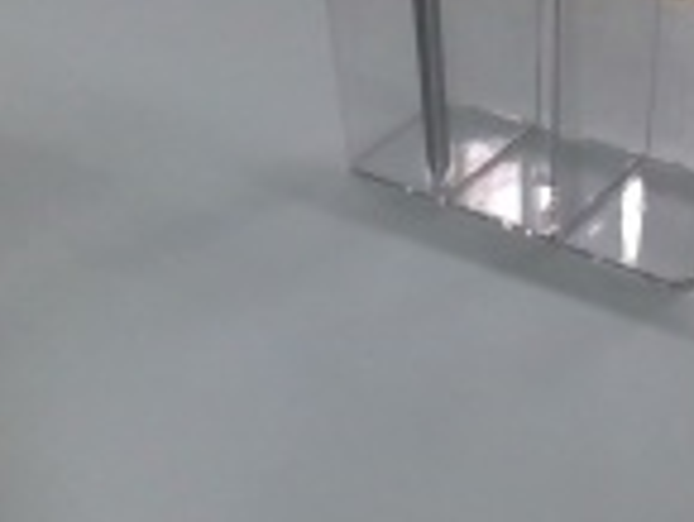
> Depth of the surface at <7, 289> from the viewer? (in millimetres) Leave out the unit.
325
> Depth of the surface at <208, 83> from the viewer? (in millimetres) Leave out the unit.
424
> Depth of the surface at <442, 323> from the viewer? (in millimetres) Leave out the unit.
290
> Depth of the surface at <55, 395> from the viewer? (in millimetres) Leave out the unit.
282
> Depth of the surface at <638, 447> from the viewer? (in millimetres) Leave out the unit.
245
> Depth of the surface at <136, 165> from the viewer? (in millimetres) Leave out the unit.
378
